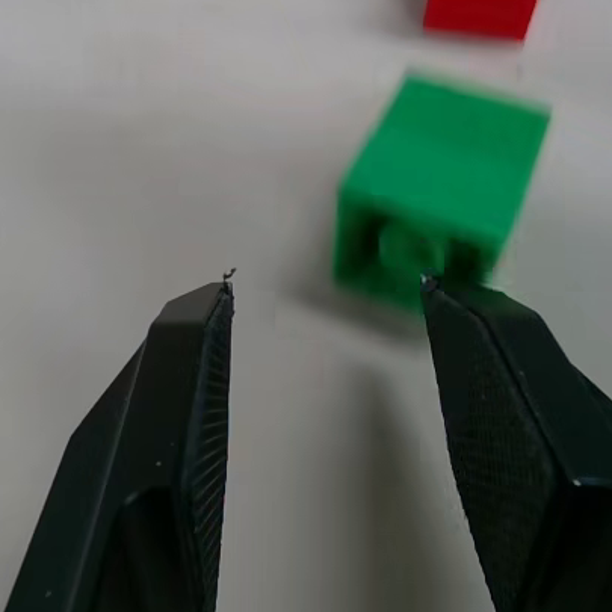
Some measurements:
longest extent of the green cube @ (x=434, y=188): 47 millimeters
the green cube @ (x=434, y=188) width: 29 millimeters
